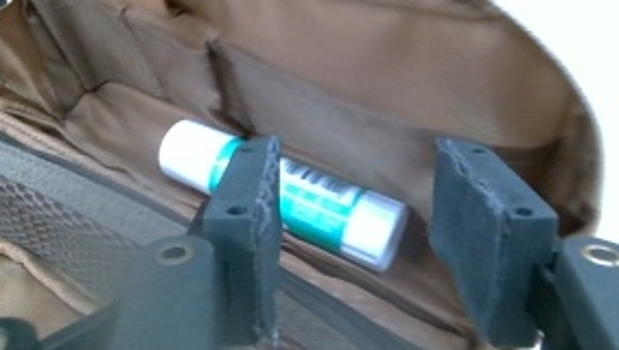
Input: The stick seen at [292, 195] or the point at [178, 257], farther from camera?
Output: the stick seen at [292, 195]
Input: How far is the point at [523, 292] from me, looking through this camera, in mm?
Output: around 76 mm
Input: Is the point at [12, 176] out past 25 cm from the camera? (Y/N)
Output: N
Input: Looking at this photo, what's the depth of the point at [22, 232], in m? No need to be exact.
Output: around 0.17 m
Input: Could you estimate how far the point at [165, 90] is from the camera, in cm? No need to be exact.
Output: around 20 cm
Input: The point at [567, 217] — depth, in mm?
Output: around 94 mm
